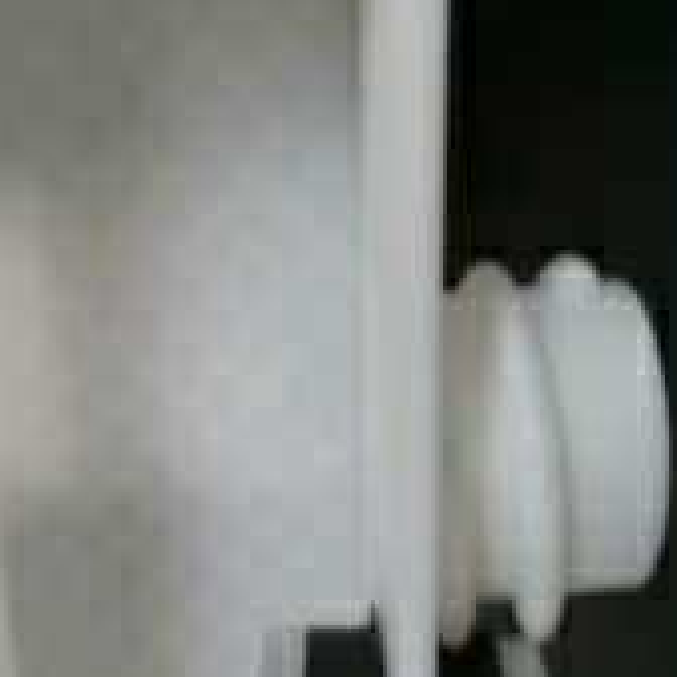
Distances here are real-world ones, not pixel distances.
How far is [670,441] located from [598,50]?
1.68 inches

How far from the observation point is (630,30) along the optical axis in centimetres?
9.9

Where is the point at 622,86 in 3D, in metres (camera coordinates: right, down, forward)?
(0.045, -0.023, 0.101)

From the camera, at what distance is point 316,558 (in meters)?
0.121

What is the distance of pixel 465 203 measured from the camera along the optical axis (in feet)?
0.336

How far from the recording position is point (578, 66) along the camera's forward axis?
10.0 centimetres

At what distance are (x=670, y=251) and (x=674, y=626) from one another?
4.3 centimetres

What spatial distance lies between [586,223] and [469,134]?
2.2 cm

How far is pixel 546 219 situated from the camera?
0.340 feet

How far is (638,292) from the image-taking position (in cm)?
10.7

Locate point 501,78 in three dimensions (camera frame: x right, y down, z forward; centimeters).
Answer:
(2.6, -2.3, 9.9)

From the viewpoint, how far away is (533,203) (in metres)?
0.103

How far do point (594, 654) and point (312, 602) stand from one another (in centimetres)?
5.4

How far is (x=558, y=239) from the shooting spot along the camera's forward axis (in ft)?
0.343

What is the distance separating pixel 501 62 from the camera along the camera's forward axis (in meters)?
0.099

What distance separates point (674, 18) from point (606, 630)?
0.206 ft

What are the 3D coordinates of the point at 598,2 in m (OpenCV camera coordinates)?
(0.040, -0.029, 0.098)

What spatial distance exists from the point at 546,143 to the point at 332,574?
5.8 centimetres
